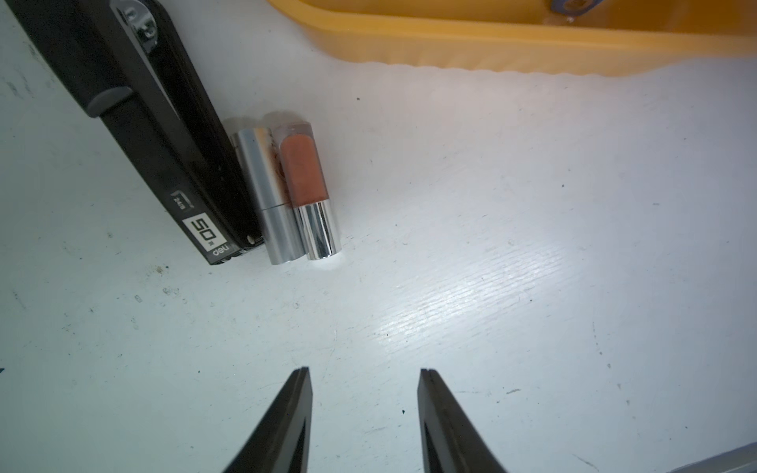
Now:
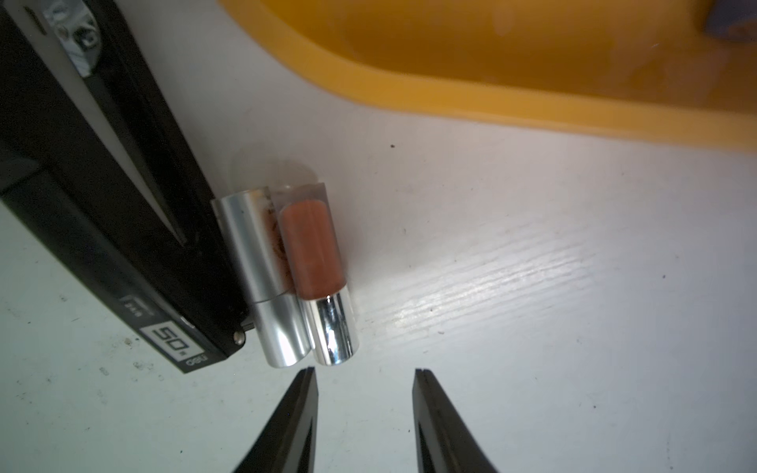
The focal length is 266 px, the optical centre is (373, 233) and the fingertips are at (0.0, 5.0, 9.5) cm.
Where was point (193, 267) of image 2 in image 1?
[217, 187]
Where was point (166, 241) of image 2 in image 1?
[201, 163]
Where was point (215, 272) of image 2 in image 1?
[232, 194]
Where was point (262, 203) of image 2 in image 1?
[266, 140]
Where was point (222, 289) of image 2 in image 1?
[237, 205]
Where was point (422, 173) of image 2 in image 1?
[381, 117]
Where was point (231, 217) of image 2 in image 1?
[245, 145]
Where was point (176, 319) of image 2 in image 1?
[208, 212]
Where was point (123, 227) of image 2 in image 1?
[176, 143]
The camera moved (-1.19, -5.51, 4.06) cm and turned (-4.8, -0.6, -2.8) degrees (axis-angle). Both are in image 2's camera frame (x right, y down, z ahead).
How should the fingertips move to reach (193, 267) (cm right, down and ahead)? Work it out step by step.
Match in image 1: (217, 187)
Lens distortion: small
Without the rotation = (217, 187) rotated by (4.8, 0.6, 2.8) degrees = (221, 156)
Shift in y = 156 - 267 = -111 px
Pixels from centre = 156 - 233 = -77 px
Depth = (focal length · move down - pixels from centre · move ahead) / shift = (266 · (-5.51) - (-77) · 4.06) / (-111) = (-1465.66 - (-312.62)) / (-111) = -1153.04 / (-111) = 10.4 cm
Right of the camera = (x - centre x) · depth / focal length = (193 - 373) · 10.4 / 266 = -7.0 cm
Down from the camera = (y - centre y) · depth / focal length = (267 - 233) · 10.4 / 266 = 1.3 cm
From the fingertips = (right, down, depth) - fingertips = (-7.0, 1.3, 10.4) - (0.0, 5.0, 9.5) = (-7.0, -3.7, 0.9) cm
If I closed now, would that point be between the fingertips? no
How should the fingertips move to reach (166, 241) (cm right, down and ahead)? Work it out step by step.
Match in image 1: (201, 163)
Lens distortion: small
Without the rotation = (201, 163) rotated by (4.8, 0.6, 2.8) degrees = (205, 131)
Shift in y = 131 - 241 = -110 px
Pixels from centre = 131 - 233 = -102 px
Depth = (focal length · move down - pixels from centre · move ahead) / shift = (266 · (-5.51) - (-102) · 4.06) / (-110) = (-1465.66 - (-414.12)) / (-110) = -1051.54 / (-110) = 9.6 cm
Right of the camera = (x - centre x) · depth / focal length = (166 - 373) · 9.6 / 266 = -7.5 cm
Down from the camera = (y - centre y) · depth / focal length = (241 - 233) · 9.6 / 266 = 0.3 cm
From the fingertips = (right, down, depth) - fingertips = (-7.5, 0.3, 9.6) - (0.0, 5.0, 9.5) = (-7.5, -4.7, 0.1) cm
If I closed now, would that point be between the fingertips? no
